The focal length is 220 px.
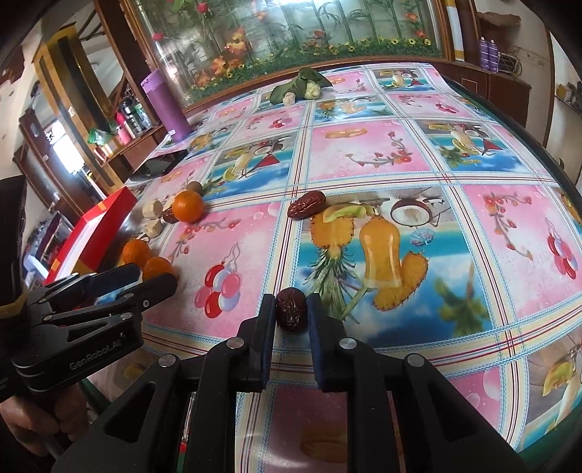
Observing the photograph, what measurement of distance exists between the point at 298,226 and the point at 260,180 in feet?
0.29

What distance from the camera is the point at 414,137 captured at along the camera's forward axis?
0.698ft

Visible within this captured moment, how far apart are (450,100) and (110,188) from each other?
8.836ft

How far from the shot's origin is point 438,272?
0.378 ft

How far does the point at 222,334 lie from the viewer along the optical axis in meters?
0.13

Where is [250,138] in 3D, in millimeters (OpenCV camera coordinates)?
(-63, -169, 329)

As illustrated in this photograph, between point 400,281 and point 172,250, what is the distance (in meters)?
0.20

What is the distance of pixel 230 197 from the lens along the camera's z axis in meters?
0.23

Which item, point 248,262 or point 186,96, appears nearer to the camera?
point 248,262

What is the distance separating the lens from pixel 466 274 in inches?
4.20

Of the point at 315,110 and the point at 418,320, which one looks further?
the point at 315,110

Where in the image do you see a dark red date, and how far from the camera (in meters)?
(291, 314), 0.116 meters

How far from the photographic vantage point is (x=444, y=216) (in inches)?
5.44

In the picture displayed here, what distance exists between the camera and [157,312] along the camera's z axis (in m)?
0.16

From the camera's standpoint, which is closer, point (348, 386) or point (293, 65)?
point (348, 386)

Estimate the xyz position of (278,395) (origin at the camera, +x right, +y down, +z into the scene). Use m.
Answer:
(-0.006, 0.080, 0.097)

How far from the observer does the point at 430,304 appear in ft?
0.35

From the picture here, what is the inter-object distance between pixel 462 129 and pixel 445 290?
0.813ft
